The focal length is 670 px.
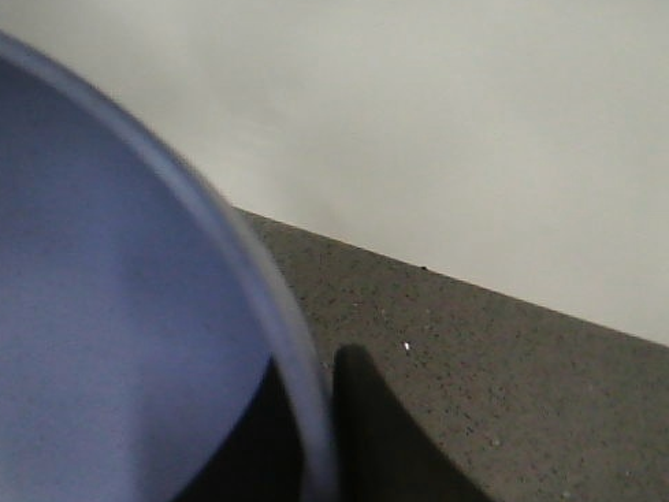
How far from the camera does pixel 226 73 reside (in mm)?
346

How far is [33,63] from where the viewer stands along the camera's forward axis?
128 mm

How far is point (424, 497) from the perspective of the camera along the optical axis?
0.073 m

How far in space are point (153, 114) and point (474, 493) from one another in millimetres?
344

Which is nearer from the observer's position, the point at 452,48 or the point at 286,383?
the point at 286,383

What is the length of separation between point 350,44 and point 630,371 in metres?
0.318

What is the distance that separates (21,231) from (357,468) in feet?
0.323

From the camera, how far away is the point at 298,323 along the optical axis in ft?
0.389

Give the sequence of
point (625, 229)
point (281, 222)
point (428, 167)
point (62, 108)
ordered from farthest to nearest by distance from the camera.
1. point (281, 222)
2. point (625, 229)
3. point (428, 167)
4. point (62, 108)

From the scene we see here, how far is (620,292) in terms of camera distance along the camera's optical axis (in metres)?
0.480

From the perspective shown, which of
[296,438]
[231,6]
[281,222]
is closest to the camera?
[296,438]

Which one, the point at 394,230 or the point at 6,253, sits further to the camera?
the point at 394,230

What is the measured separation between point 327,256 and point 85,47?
0.197 metres

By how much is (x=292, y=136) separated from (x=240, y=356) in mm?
257

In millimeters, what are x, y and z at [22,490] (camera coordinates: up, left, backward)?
(-52, 68, -149)

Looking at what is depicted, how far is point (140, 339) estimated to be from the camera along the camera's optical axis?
0.478 feet

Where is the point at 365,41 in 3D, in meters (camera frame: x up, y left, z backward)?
(0.101, -0.015, -0.318)

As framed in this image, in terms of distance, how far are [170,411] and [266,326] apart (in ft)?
0.137

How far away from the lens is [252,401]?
0.096m

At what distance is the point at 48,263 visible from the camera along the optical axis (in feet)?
0.480

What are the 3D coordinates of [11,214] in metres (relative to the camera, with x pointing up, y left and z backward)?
(0.008, 0.070, -0.144)

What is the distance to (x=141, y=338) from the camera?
0.146 m

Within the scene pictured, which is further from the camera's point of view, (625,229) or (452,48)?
(625,229)
